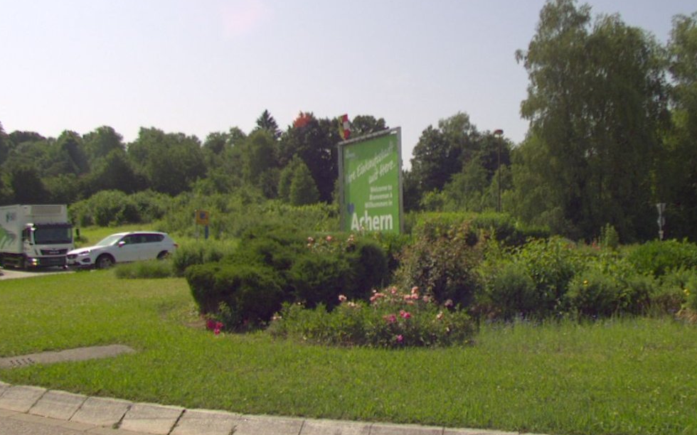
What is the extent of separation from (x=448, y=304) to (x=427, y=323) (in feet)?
4.49

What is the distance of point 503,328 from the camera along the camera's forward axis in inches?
352

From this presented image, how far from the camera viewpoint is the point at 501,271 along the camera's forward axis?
953 cm

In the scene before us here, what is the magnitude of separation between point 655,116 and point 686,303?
4588 centimetres

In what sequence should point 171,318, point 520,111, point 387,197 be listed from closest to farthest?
point 171,318
point 387,197
point 520,111

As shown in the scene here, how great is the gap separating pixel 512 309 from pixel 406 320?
79.4 inches

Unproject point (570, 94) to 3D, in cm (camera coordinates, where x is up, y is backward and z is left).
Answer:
(821, -4870, -1523)

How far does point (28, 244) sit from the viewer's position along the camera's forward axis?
37.5m

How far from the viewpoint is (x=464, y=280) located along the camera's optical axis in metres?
9.46

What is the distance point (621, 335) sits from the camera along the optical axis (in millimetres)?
8208

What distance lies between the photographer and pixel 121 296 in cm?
1437

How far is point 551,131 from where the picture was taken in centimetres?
4929

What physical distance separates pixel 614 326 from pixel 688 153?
159 feet

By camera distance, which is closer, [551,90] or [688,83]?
[551,90]

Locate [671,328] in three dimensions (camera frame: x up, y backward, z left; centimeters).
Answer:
(-126, -825, -378)

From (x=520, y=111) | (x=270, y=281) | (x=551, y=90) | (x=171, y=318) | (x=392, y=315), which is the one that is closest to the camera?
(x=392, y=315)

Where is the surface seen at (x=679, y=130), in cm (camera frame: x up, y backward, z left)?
(680, -5696, -2669)

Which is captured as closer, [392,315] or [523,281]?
[392,315]

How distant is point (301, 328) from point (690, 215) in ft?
174

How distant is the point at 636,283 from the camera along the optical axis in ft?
31.9

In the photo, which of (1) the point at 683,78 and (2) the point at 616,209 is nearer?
(2) the point at 616,209

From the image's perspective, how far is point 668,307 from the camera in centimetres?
1012

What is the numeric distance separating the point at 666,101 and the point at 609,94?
253 inches
